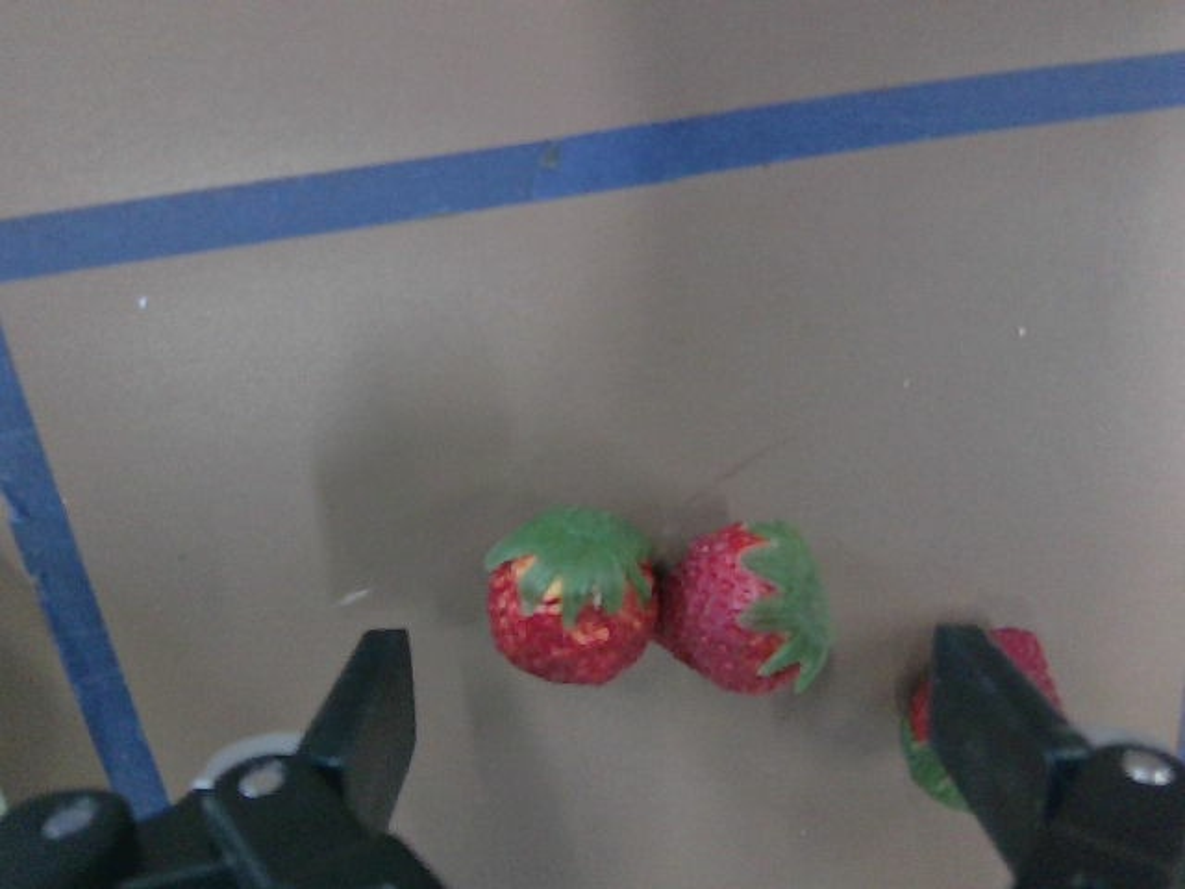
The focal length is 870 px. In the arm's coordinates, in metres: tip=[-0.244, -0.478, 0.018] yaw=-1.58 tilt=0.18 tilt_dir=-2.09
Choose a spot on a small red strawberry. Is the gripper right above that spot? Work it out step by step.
Small red strawberry: at (747, 621)
Spot straight below the gripper: (668, 650)
Gap right in the picture ≈ 0.012 m
Gap up in the picture ≈ 0.009 m
Picture right, in the arm's axes = (cos(yaw), sin(yaw)) = (cos(-1.58), sin(-1.58)) = (-0.009, -1.000)
Picture up, in the arm's axes = (-sin(yaw), cos(yaw)) = (1.000, -0.009)
Move = gap right × picture right + gap up × picture up = 0.012 × (-0.009, -1.000) + 0.009 × (1.000, -0.009) = (0.009, -0.012) m
New position = tip + move = (-0.244, -0.478) + (0.009, -0.012) = (-0.235, -0.490) m
Distance to move = √(0.009² + (-0.012)²) = 0.015 m
Lined up (within 0.02 m)? 0.015 < 0.02, so yes
